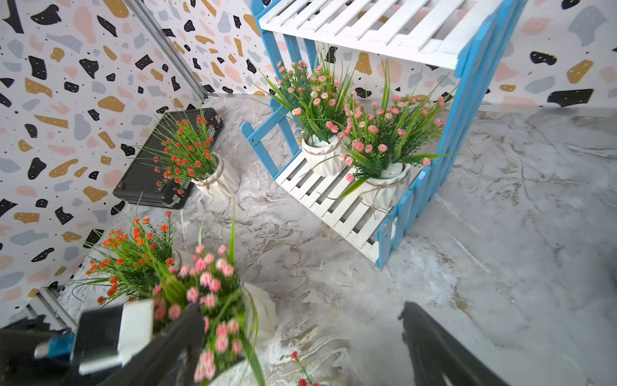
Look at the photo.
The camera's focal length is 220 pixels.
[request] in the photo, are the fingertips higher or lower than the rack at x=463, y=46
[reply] lower
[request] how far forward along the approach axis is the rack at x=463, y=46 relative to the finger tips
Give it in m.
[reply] roughly 0.138 metres
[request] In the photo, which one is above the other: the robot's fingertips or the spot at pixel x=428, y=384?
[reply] the robot's fingertips
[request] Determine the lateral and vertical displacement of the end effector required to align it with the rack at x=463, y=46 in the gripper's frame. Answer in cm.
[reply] right: 12.4 centimetres, then up: 10.7 centimetres
